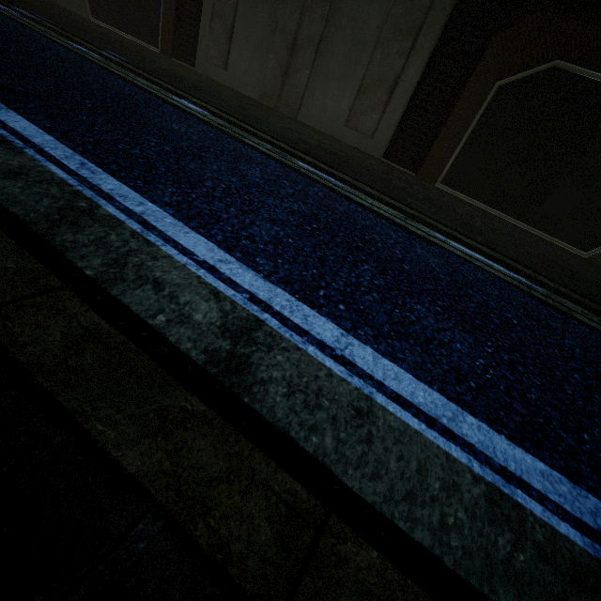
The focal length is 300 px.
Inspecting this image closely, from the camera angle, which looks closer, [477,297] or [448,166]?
[477,297]

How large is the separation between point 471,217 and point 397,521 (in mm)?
6682

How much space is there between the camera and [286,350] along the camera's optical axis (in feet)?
4.47

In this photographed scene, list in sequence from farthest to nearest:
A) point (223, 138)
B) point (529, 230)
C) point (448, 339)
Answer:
1. point (529, 230)
2. point (223, 138)
3. point (448, 339)

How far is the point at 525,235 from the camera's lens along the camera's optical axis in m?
7.02

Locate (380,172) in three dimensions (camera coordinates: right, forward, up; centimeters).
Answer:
(182, 682, 291)

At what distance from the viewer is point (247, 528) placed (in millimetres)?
774

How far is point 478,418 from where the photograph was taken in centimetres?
146

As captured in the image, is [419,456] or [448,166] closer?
[419,456]

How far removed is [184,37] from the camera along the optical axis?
10.8m

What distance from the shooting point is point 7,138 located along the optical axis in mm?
2010

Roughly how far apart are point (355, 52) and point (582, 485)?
10495 millimetres

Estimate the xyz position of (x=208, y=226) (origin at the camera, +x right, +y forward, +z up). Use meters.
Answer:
(-0.62, 2.02, 0.50)

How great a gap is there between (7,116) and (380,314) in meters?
3.13

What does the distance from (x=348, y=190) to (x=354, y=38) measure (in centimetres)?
686

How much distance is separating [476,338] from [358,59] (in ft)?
31.1

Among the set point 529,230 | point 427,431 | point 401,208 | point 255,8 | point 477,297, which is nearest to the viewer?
point 427,431

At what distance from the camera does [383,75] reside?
27.0 ft

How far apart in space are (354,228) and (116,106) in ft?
10.5

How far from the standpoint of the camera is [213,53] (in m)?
10.4

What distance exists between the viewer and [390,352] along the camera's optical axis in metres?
1.62

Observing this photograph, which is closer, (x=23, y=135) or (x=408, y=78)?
(x=23, y=135)

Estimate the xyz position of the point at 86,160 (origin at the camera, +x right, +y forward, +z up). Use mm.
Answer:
(-1547, 2176, 1016)
